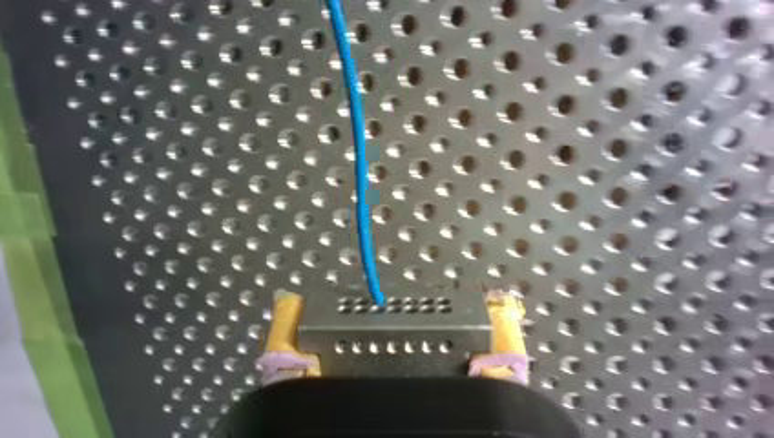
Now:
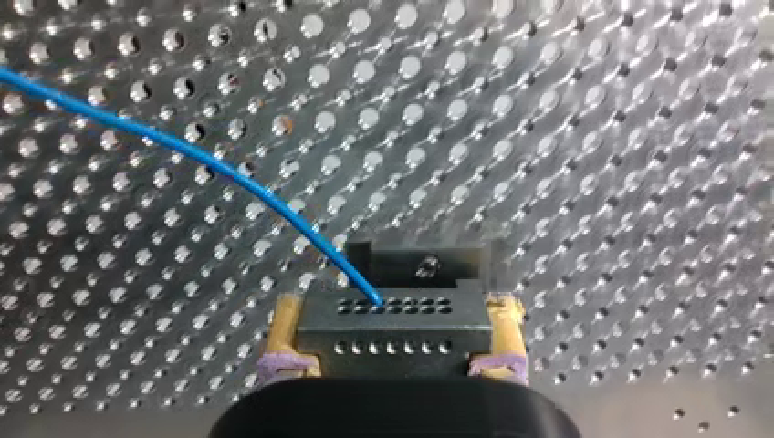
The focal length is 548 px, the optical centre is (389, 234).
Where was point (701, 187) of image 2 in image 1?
out of view
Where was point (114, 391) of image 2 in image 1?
out of view
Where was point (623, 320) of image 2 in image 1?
out of view
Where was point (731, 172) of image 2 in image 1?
out of view
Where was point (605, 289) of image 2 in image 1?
out of view
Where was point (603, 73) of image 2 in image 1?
out of view
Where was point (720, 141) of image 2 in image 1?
out of view
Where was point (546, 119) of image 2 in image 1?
out of view
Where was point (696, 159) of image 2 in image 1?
out of view
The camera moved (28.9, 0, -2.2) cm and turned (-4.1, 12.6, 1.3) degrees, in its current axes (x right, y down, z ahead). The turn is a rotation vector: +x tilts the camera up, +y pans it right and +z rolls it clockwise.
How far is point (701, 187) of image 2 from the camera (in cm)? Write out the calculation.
In image 1: out of view, so can't triangulate
Estimated depth ~ 25.8 cm
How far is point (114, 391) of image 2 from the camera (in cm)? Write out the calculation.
In image 1: out of view, so can't triangulate
Estimated depth ~ 31.7 cm
